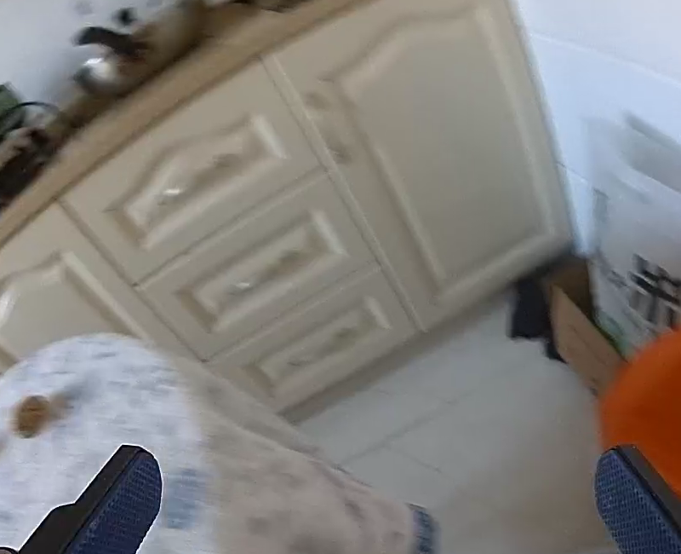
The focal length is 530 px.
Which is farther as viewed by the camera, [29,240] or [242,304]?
[242,304]

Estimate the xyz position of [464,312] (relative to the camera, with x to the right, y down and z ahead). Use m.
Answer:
(0.295, 0.084, 1.236)

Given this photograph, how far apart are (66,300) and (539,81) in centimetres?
94.6

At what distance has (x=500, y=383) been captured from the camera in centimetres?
105.3

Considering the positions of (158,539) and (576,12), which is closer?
(158,539)

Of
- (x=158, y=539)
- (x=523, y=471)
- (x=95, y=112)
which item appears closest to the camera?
(x=158, y=539)

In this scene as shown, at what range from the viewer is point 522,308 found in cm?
110.7

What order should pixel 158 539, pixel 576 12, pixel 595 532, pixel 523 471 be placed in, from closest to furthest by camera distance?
1. pixel 158 539
2. pixel 576 12
3. pixel 595 532
4. pixel 523 471

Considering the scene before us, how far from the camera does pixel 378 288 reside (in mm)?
1043

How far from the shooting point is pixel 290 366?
109.4 centimetres

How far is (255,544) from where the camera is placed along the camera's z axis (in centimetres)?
25.0

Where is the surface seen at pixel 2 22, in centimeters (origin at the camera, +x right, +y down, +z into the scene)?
(-86.8, -65.0, 102.2)

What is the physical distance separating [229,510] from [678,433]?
47.2cm

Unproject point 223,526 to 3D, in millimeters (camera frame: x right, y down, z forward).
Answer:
(-61, 126, 243)

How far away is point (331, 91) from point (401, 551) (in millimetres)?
668

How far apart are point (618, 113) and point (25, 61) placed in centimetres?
132.6

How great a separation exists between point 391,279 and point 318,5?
1.781 feet

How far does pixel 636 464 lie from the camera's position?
0.091m

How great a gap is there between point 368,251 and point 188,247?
0.331m

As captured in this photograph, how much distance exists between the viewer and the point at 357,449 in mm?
1101

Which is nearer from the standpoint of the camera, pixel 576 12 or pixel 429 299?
pixel 576 12

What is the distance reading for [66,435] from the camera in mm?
365

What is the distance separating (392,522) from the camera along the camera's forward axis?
37.4 centimetres
